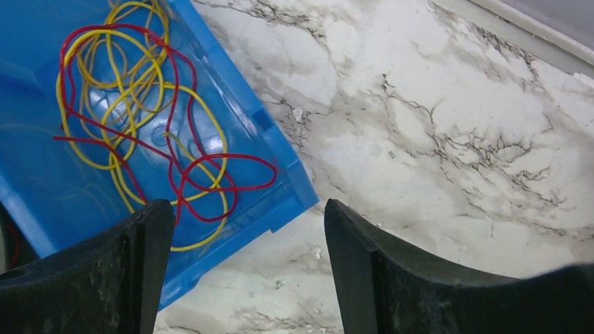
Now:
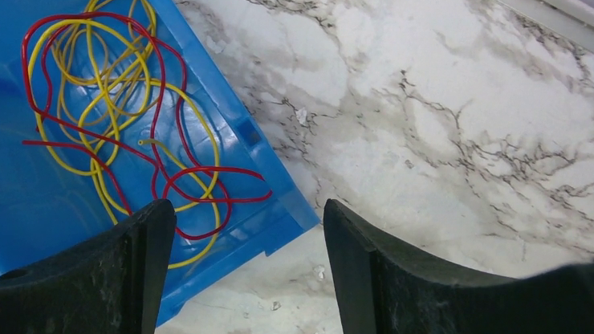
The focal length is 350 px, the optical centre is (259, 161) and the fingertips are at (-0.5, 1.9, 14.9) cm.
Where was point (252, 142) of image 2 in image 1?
[266, 127]
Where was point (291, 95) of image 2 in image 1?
[288, 96]
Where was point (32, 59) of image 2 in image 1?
[65, 64]
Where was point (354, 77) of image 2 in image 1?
[342, 80]
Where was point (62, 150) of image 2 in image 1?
[83, 146]
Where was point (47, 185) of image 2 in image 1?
[70, 177]
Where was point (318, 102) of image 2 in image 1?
[312, 102]
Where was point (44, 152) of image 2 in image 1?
[67, 148]
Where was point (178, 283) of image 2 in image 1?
[188, 264]
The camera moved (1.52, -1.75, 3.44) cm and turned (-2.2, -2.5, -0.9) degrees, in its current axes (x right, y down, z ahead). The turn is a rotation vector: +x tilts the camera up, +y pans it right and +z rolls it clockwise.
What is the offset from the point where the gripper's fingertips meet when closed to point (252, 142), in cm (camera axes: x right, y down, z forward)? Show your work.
Same point in image 1: (266, 127)
Lens distortion: small
Corrected for the turn = (266, 127) rotated by (2.2, 2.5, 0.9) degrees = (282, 114)
Shift in x = 282 - 252 = 30 px
Pixels from centre = 282 - 259 = 23 px
Depth = (focal length × move right - pixels from centre × move ahead) / shift = (350 × 1.52 - 23 × 3.44) / 30 = (532 - 79.12) / 30 = 452.88 / 30 = 15.1 cm
Right of the camera = (x - centre x) × depth / focal length = (252 - 259) × 15.1 / 350 = -0.3 cm
Down from the camera = (y - centre y) × depth / focal length = (142 - 161) × 15.1 / 350 = -0.8 cm
Offset = (right, down, depth) - fingertips = (-0.3, -0.8, 15.1) - (-0.5, 1.9, 14.9) = (0.2, -2.7, 0.2) cm
If I closed now, would that point be between the fingertips? no
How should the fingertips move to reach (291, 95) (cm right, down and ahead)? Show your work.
Same point in image 1: (288, 96)
Lens distortion: small
Corrected for the turn = (288, 96) rotated by (2.2, 2.5, 0.9) degrees = (305, 82)
Shift in x = 305 - 291 = 14 px
Pixels from centre = 305 - 259 = 46 px
Depth = (focal length × move right - pixels from centre × move ahead) / shift = (350 × 1.52 - 46 × 3.44) / 14 = (532 - 158.24) / 14 = 373.76 / 14 = 26.7 cm
Right of the camera = (x - centre x) × depth / focal length = (291 - 259) × 26.7 / 350 = 2.4 cm
Down from the camera = (y - centre y) × depth / focal length = (95 - 161) × 26.7 / 350 = -5.0 cm
Offset = (right, down, depth) - fingertips = (2.4, -5.0, 26.7) - (-0.5, 1.9, 14.9) = (2.9, -6.9, 11.8) cm
If I closed now, would that point be between the fingertips? no
